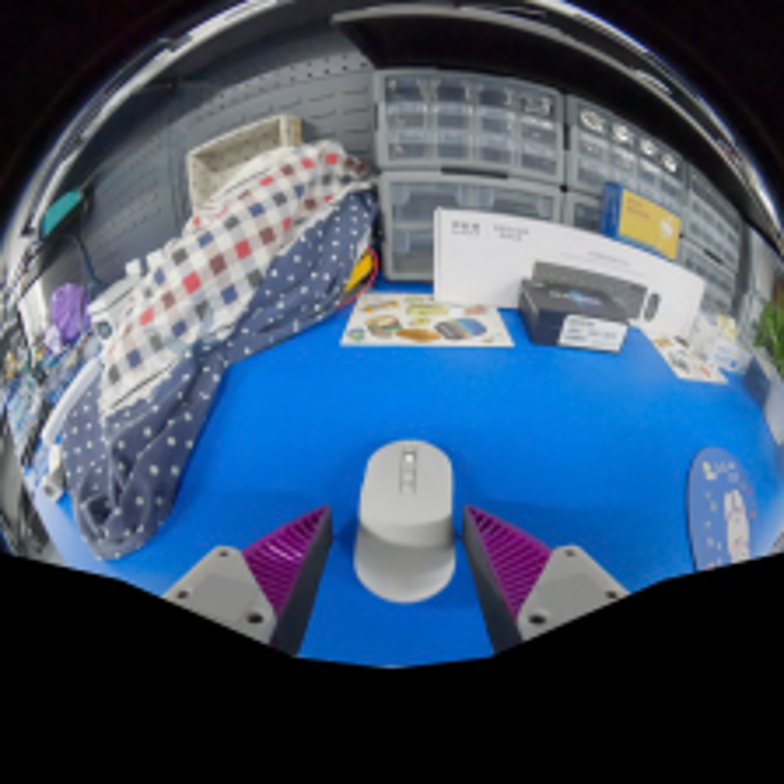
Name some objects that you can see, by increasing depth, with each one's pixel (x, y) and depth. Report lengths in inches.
1. white computer mouse: [407, 526], 6.8 in
2. checkered cloth: [208, 278], 10.9 in
3. black small box: [551, 313], 12.7 in
4. clear plastic drawer cabinet: [579, 211], 13.7 in
5. white long box: [477, 257], 14.9 in
6. clear plastic drawer cabinet: [411, 201], 15.5 in
7. sticker sheet: [386, 316], 16.2 in

